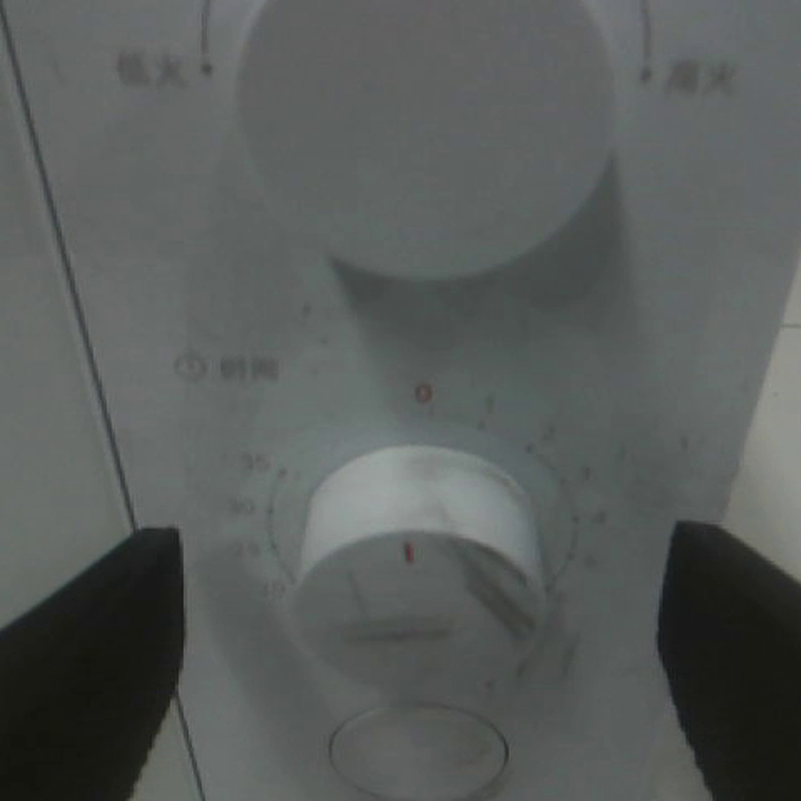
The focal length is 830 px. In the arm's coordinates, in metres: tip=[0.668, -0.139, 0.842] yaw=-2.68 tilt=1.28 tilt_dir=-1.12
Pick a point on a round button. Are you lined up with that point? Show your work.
Round button: pixel (416, 756)
Spot straight below the gripper: (424, 584)
Error right in the image: about 0.002 m
Error up in the image: about 0.008 m, after correcting for the viewing angle (in raw pixels, the point is below the landing spot)
Image right, in the arm's axes = (cos(yaw), sin(yaw)) = (cos(-2.68), sin(-2.68)) = (-0.895, -0.445)
Image up, in the arm's axes = (-sin(yaw), cos(yaw)) = (0.445, -0.895)
Move = error right * image right + error up * image up = 0.002 * (-0.895, -0.445) + 0.008 * (0.445, -0.895) = (0.002, -0.008) m
Target = tip + move = (0.668, -0.139) + (0.002, -0.008) = (0.670, -0.147) m
Length of the move = sqrt(0.002^2 + (-0.008)^2) = 0.008 m
Lined up (within 0.02 m)? 0.008 < 0.02, so yes
